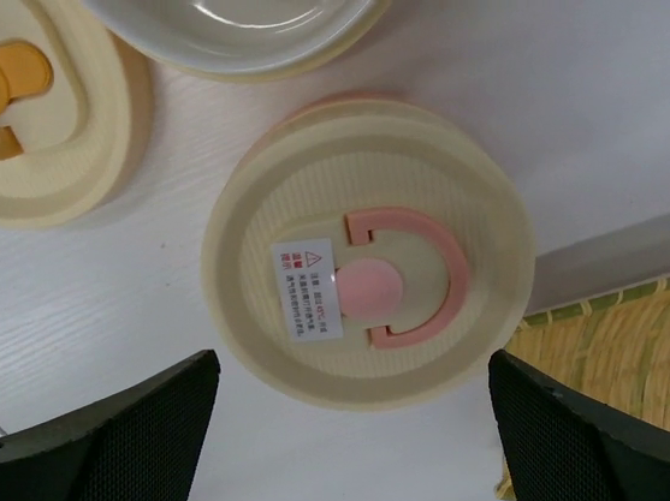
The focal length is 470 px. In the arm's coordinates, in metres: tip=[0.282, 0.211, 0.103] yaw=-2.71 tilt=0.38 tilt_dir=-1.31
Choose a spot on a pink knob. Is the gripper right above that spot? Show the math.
Pink knob: at (371, 287)
Spot straight below the gripper: (346, 318)
Error right in the picture ≈ 0.009 m
Error up in the picture ≈ 0.012 m
Picture right, in the arm's axes = (cos(yaw), sin(yaw)) = (cos(-2.71), sin(-2.71)) = (-0.908, -0.418)
Picture up, in the arm's axes = (-sin(yaw), cos(yaw)) = (0.418, -0.908)
Move = error right * picture right + error up * picture up = 0.009 * (-0.908, -0.418) + 0.012 * (0.418, -0.908) = (-0.003, -0.015) m
Target = tip + move = (0.282, 0.211) + (-0.003, -0.015) = (0.279, 0.196) m
Length of the move = sqrt((-0.003)^2 + (-0.015)^2) = 0.015 m
Lined up (within 0.02 m)? 0.015 < 0.02, so yes
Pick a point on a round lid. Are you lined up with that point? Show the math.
Round lid: at (368, 255)
Spot straight below the gripper: (346, 318)
Error right in the picture ≈ 0.008 m
Error up in the picture ≈ 0.024 m
Picture right, in the arm's axes = (cos(yaw), sin(yaw)) = (cos(-2.71), sin(-2.71)) = (-0.908, -0.418)
Picture up, in the arm's axes = (-sin(yaw), cos(yaw)) = (0.418, -0.908)
Move = error right * picture right + error up * picture up = 0.008 * (-0.908, -0.418) + 0.024 * (0.418, -0.908) = (0.003, -0.025) m
Target = tip + move = (0.282, 0.211) + (0.003, -0.025) = (0.285, 0.186) m
Length of the move = sqrt(0.003^2 + (-0.025)^2) = 0.025 m
Lined up (within 0.02 m)? 0.025 >= 0.02, so no
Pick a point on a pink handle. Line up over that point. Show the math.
Pink handle: at (374, 219)
Spot straight below the gripper: (346, 318)
Error right in the picture ≈ 0.009 m
Error up in the picture ≈ 0.037 m
Picture right, in the arm's axes = (cos(yaw), sin(yaw)) = (cos(-2.71), sin(-2.71)) = (-0.908, -0.418)
Picture up, in the arm's axes = (-sin(yaw), cos(yaw)) = (0.418, -0.908)
Move = error right * picture right + error up * picture up = 0.009 * (-0.908, -0.418) + 0.037 * (0.418, -0.908) = (0.007, -0.037) m
Target = tip + move = (0.282, 0.211) + (0.007, -0.037) = (0.289, 0.174) m
Length of the move = sqrt(0.007^2 + (-0.037)^2) = 0.038 m
Lined up before moving (within 0.02 m)? 0.038 >= 0.02, so no
